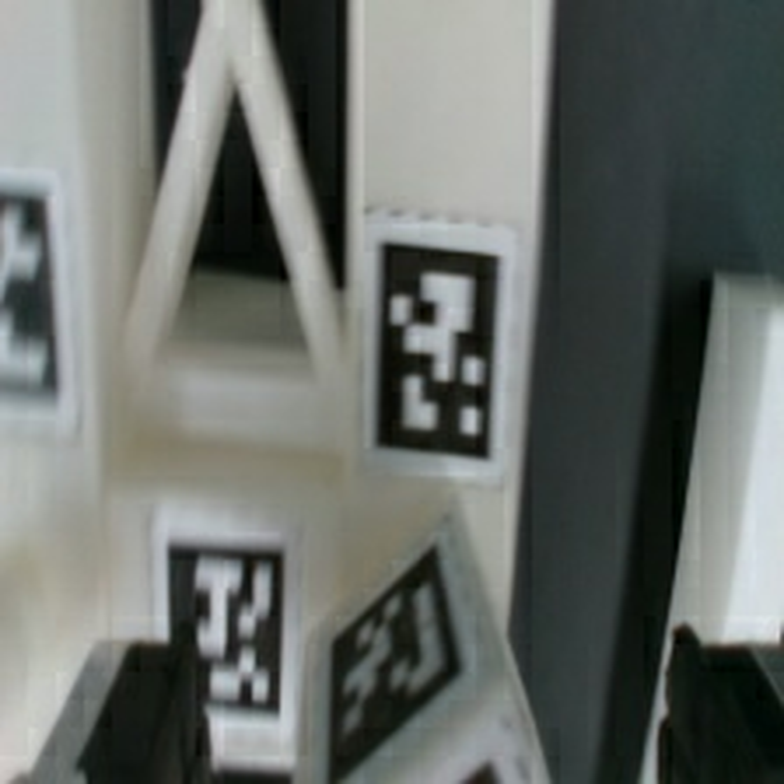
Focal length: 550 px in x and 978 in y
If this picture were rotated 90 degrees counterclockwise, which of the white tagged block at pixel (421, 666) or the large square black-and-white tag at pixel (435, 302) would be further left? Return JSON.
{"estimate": "the large square black-and-white tag"}
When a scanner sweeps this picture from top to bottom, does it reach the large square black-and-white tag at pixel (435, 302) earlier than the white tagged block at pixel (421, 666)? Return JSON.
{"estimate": "yes"}
